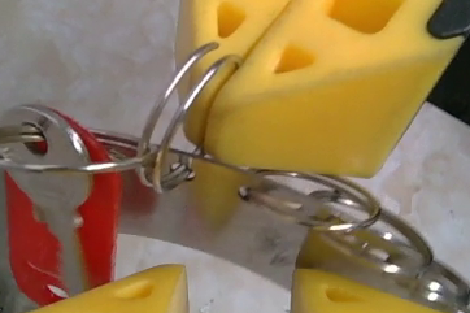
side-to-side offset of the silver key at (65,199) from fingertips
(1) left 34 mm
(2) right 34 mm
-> 1
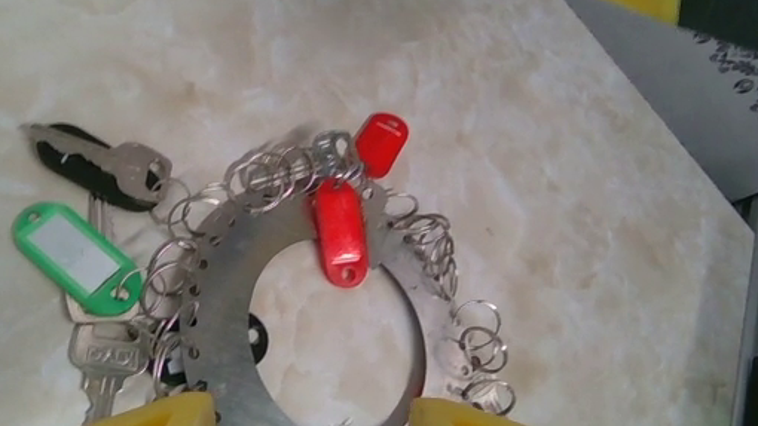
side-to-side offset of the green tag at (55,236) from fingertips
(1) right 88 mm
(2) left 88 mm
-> 2
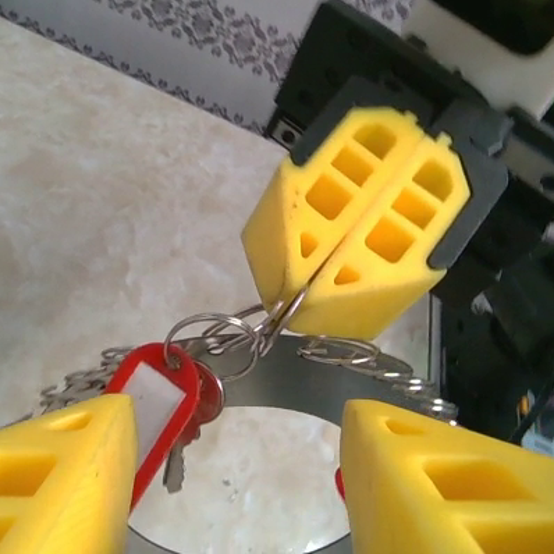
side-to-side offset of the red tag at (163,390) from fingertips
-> Left 18 mm.
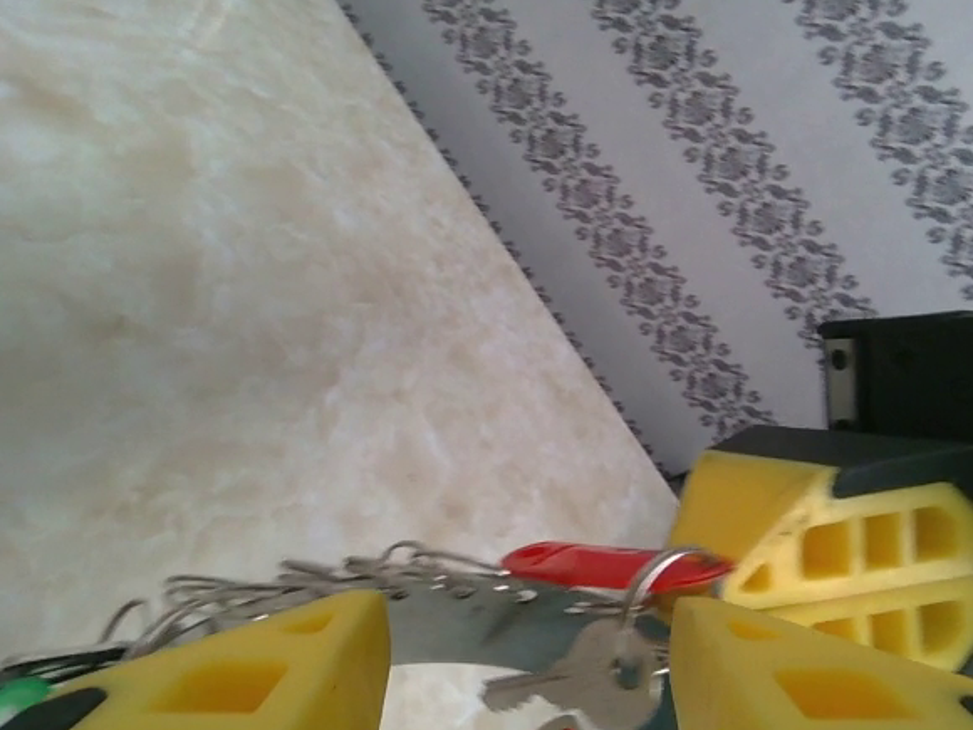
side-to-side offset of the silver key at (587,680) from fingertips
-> Right 10 mm.
